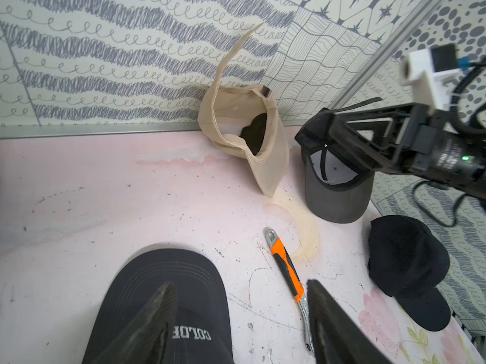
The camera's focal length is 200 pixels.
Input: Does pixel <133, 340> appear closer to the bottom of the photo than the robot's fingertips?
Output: yes
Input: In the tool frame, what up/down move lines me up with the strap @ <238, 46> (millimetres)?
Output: 119 mm up
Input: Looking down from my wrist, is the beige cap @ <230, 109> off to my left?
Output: yes
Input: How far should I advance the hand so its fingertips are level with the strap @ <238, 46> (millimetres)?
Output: 366 mm
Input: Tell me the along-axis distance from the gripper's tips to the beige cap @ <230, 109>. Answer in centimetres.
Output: 41.5 cm
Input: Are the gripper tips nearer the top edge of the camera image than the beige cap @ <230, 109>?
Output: no
